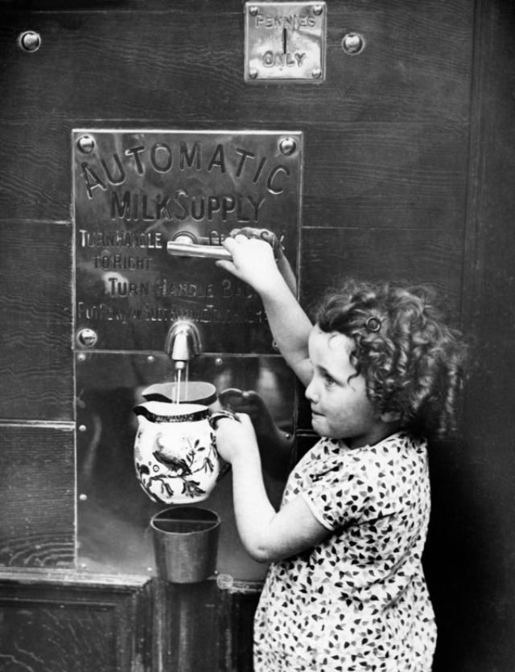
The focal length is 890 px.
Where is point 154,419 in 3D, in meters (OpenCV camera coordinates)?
(-0.15, 0.12, 1.30)

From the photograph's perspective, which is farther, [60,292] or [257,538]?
[60,292]

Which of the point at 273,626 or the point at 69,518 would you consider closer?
the point at 273,626

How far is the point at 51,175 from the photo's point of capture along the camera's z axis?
56.2 inches

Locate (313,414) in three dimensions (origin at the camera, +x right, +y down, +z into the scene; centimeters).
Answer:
(8, 11, 124)

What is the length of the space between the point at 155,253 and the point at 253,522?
0.47 meters

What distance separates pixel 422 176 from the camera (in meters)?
1.38

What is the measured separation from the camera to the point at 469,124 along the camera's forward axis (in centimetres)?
136

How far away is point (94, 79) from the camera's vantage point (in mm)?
1404

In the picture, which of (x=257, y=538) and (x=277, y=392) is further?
(x=277, y=392)

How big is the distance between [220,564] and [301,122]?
74 cm

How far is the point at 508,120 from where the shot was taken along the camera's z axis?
1356 millimetres

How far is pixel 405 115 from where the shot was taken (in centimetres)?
137

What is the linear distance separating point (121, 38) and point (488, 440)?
0.86m

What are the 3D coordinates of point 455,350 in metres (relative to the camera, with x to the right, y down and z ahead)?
(0.28, 0.02, 1.25)

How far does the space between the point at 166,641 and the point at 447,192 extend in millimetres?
881

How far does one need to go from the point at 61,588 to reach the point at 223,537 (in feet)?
0.96

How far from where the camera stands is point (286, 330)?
1.35 meters

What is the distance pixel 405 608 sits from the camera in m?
1.26

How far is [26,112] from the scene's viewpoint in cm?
142

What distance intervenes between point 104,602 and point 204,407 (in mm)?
438
